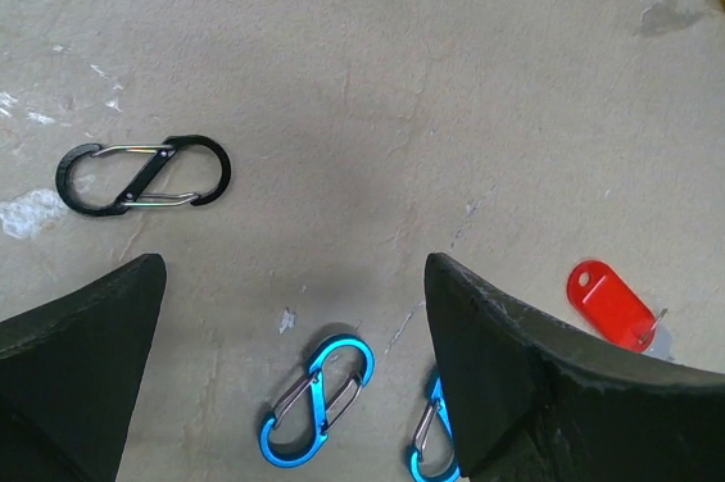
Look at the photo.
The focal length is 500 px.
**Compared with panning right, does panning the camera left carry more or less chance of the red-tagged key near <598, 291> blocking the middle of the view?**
Less.

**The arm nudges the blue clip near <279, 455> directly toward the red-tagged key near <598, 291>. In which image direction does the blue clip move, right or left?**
Right.

